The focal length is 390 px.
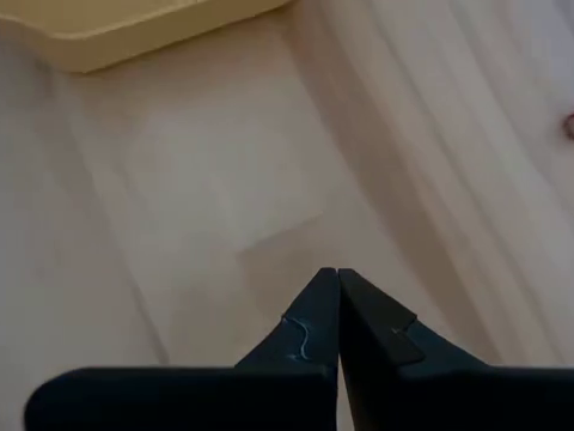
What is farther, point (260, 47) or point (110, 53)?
point (260, 47)

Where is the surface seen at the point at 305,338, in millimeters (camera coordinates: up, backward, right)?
(-21, -65, 3)

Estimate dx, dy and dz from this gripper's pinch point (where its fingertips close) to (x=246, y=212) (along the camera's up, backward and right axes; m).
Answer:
(0.021, -0.075, -0.032)

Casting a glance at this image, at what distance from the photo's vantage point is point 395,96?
0.194 m

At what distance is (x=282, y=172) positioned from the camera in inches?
7.37

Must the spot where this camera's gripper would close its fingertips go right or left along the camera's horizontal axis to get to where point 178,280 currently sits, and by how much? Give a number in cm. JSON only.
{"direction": "left", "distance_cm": 6.3}

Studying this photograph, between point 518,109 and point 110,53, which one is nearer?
point 110,53

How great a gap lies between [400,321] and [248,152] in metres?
0.133

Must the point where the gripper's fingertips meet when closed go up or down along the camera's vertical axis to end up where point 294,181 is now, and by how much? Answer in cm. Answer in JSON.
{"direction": "up", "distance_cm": 3.6}

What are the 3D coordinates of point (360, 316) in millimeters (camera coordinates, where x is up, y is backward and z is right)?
(-20, -75, 14)

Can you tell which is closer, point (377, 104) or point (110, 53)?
point (110, 53)

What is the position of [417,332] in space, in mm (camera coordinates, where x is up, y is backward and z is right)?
(-20, -67, 23)

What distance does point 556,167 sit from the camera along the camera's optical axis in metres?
0.191

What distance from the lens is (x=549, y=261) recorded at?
0.185 meters

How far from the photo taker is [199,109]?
0.624ft

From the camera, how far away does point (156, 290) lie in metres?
0.178

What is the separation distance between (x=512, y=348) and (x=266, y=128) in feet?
0.516

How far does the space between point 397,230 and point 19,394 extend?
18.5cm

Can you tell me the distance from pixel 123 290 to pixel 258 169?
0.083 metres

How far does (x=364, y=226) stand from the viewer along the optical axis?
185mm

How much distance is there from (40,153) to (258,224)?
0.109 m

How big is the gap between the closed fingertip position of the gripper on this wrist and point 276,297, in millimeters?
75

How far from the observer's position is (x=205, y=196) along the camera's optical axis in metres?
0.185

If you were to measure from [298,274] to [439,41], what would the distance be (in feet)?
0.459

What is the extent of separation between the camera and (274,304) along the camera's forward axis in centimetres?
17.9
